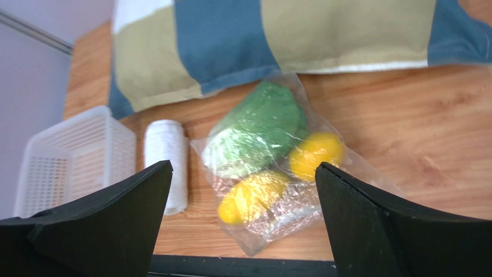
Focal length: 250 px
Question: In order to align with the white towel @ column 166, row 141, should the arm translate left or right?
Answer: left

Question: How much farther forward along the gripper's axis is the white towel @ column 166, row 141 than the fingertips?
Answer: about 228 mm

